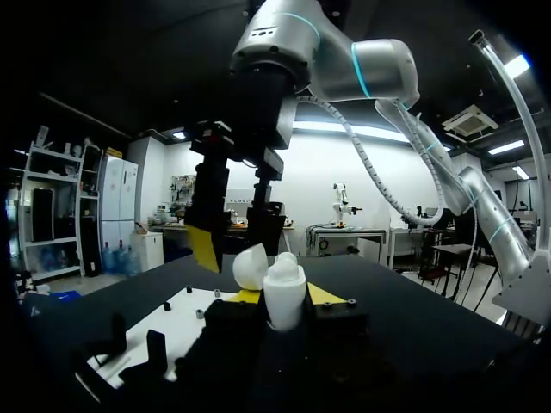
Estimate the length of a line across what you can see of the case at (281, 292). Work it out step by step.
True span: about 2.3 cm
Endpoints: (263, 292), (306, 292)
Span in pixels = 306 - 263 = 43 px
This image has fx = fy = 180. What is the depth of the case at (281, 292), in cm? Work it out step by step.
Depth = focal length * true span / span in pixels = 180 * 2.3 / 43 = 9.6 cm
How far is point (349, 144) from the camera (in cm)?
316.0
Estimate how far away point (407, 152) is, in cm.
310.5
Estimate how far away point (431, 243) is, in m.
2.42
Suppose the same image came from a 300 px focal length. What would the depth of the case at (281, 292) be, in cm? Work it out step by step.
Depth = focal length * true span / span in pixels = 300 * 2.3 / 43 = 16.0 cm
